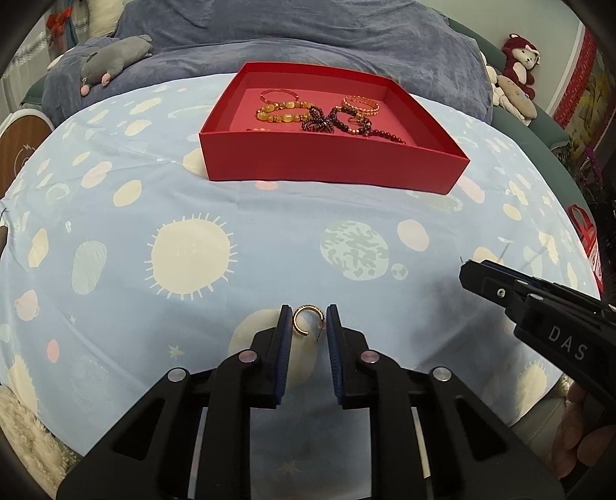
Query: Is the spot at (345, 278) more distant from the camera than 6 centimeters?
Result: Yep.
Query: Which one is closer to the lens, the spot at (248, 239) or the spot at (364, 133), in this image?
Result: The spot at (248, 239) is nearer.
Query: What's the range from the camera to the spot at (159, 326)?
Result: It's roughly 11.9 centimeters from the lens.
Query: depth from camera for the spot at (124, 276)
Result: Around 13.0 centimeters.
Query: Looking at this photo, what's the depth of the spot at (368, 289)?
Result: Roughly 15.1 centimeters from the viewpoint.
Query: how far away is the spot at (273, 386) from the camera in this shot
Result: Roughly 6.8 centimeters.
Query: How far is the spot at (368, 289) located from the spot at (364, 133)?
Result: 19.4 centimeters
